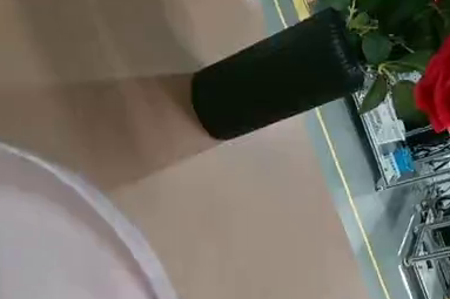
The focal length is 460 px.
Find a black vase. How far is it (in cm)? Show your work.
Location: (277, 75)
Edges: (198, 119), (359, 40)
Size in pixels = sqrt((359 - 198)^2 + (119 - 40)^2) = 179 px
Physical size: about 20.6 cm
Distance from the camera = focal length * physical size / size in pixels = 460 * 20.6 / 179 = 52.9 cm
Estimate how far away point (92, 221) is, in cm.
17.6
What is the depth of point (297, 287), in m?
0.627
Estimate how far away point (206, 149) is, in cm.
54.2
